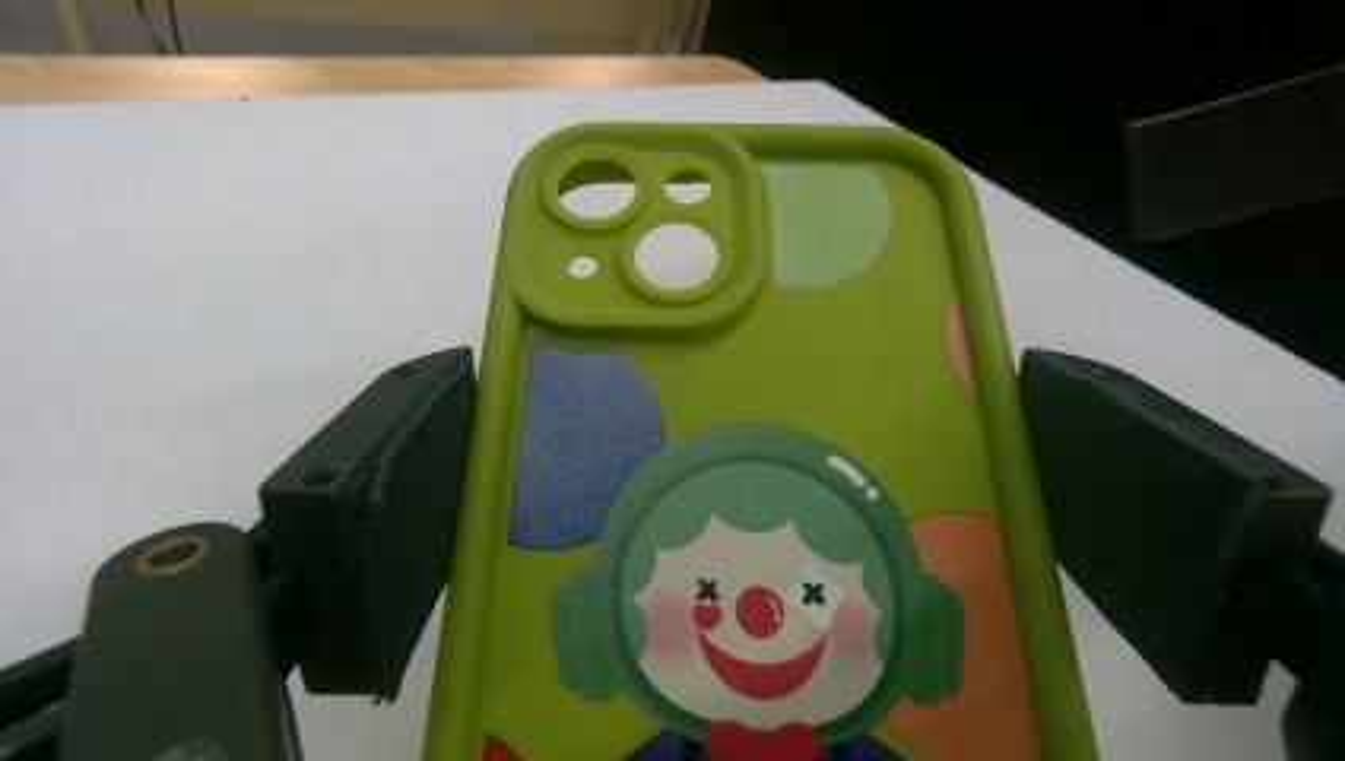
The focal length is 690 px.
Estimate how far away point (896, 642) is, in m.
0.076
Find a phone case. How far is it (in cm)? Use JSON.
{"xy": [753, 585], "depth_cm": 7.8}
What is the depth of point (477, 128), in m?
0.337
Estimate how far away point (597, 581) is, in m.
0.078
